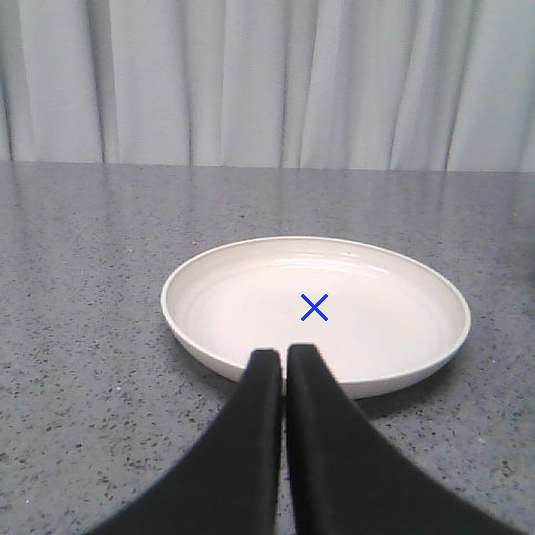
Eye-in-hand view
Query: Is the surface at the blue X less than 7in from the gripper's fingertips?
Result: No
